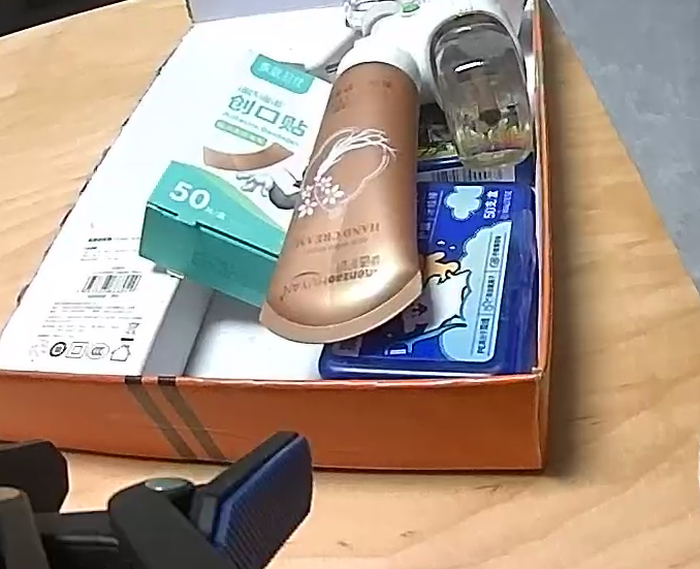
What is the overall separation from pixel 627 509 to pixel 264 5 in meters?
0.372

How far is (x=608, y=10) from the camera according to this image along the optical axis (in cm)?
117.7

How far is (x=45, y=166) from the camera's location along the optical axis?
39.6 centimetres

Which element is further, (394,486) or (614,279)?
(614,279)

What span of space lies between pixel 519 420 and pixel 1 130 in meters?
0.382

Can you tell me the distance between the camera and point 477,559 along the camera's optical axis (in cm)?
21.2

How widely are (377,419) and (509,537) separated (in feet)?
0.172

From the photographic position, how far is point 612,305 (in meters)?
0.265

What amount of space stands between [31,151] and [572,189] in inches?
11.76

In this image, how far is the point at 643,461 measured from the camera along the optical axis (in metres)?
0.220

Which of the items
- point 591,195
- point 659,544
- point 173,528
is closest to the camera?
point 173,528

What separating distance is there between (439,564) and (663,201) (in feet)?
2.369

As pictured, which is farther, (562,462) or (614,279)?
(614,279)

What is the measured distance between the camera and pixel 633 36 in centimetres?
110.1

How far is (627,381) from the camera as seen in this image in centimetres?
24.2

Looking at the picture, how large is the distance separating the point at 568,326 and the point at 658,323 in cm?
3.2

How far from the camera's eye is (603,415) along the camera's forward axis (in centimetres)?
23.4

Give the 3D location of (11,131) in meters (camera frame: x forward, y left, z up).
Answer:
(0.438, 0.212, 0.090)

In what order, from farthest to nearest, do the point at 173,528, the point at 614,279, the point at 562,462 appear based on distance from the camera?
1. the point at 614,279
2. the point at 562,462
3. the point at 173,528

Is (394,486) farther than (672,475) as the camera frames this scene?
Yes

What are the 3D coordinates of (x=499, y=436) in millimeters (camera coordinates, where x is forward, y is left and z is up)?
(211, -41, -43)

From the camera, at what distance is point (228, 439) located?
23.7 cm

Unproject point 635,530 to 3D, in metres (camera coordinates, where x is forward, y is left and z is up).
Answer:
(0.205, -0.080, -0.073)
